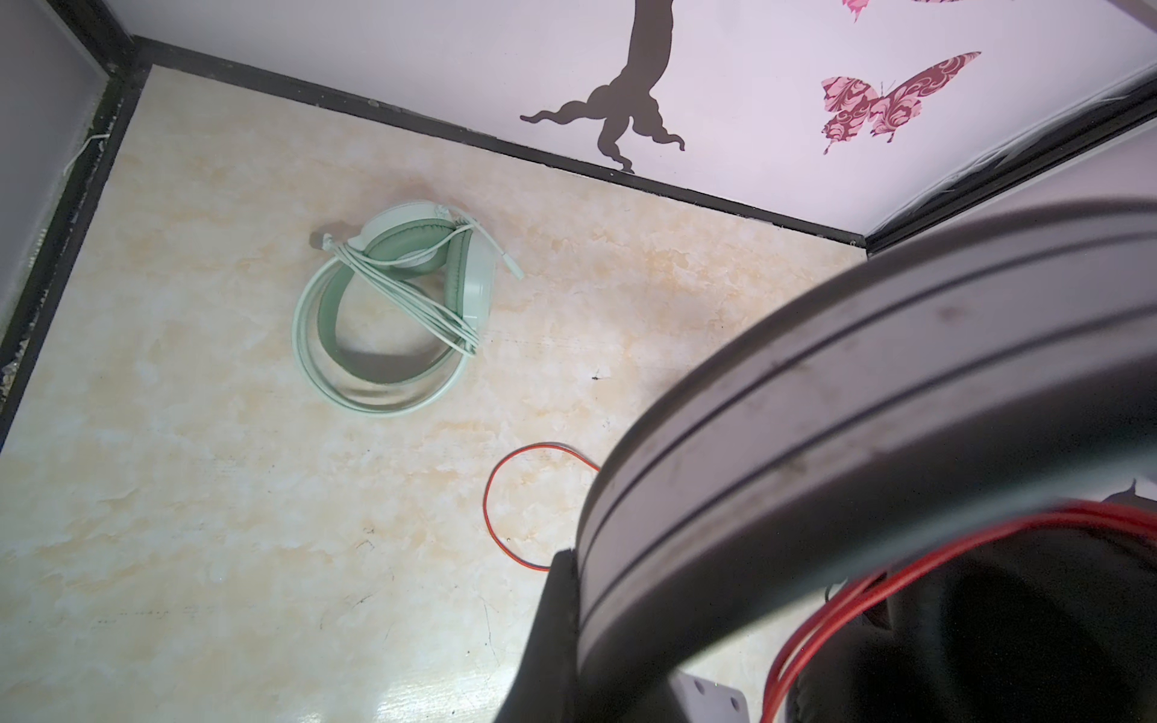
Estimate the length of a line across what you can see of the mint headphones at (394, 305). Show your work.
Actual size ≈ 17.3 cm
Edge pixels: (326, 263), (474, 354)
Apparent size = √((474 - 326)² + (354 - 263)²) = 174 px
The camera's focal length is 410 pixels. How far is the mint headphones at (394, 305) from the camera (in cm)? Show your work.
Distance from the camera = focal length · actual size / apparent size = 410 · 17.3 / 174 = 40.8 cm
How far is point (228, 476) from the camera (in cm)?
38.4
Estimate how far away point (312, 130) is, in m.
0.492
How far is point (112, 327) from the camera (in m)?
0.383
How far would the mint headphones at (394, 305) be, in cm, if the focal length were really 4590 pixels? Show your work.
Distance from the camera = focal length · actual size / apparent size = 4590 · 17.3 / 174 = 456.4 cm
